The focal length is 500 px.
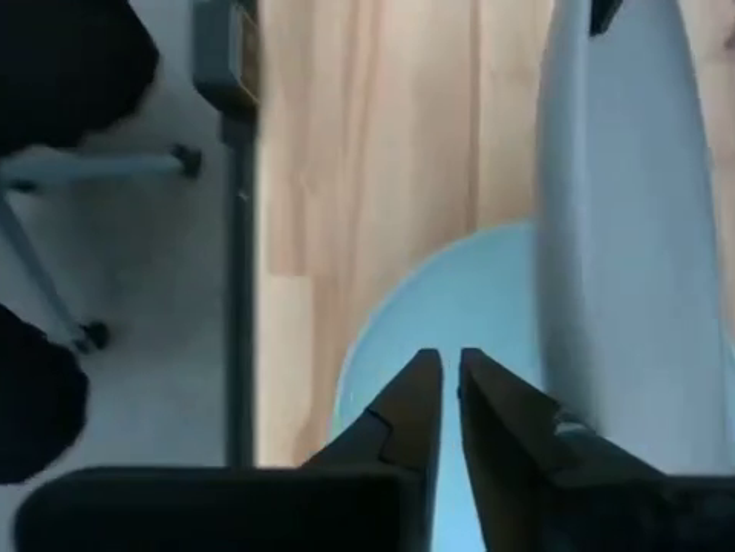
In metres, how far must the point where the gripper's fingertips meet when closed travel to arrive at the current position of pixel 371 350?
0.210

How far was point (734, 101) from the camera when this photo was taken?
30.8cm

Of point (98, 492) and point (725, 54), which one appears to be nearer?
point (98, 492)

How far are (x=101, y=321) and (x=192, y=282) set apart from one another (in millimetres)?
204

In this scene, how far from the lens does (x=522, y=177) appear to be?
314mm

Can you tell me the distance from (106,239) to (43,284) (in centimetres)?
14.6

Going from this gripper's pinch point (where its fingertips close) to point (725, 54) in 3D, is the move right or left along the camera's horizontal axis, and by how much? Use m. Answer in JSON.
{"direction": "right", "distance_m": 0.216}

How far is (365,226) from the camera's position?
0.318 m

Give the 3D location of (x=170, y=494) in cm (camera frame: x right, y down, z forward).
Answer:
(-1.4, 1.5, 3.6)

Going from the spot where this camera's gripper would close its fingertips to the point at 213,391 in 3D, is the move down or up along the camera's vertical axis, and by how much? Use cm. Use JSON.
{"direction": "down", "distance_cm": 22.7}

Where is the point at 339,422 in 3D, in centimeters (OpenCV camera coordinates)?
(-1.8, 9.3, 31.7)

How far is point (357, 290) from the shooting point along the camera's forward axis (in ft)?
1.047

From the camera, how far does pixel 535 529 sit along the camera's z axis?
0.199ft

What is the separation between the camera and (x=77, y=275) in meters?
1.074

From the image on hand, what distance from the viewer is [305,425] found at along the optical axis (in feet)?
1.060

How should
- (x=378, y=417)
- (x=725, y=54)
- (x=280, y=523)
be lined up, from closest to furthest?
(x=280, y=523), (x=378, y=417), (x=725, y=54)

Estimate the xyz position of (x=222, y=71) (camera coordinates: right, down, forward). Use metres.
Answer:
(-0.075, -0.107, 0.264)

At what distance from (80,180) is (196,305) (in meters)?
0.353

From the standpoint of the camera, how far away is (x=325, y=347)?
0.321m

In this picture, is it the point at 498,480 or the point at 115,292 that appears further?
the point at 115,292

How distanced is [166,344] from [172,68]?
0.579m

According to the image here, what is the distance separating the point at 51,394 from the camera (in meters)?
0.592

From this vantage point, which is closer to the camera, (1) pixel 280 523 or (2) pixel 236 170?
(1) pixel 280 523

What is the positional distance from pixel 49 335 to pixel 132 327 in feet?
0.537

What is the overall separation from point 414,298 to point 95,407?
39.73 inches

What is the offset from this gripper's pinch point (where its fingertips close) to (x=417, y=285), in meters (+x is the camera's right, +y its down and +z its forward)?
(0.014, -0.013, 0.206)

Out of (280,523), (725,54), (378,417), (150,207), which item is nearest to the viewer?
(280,523)
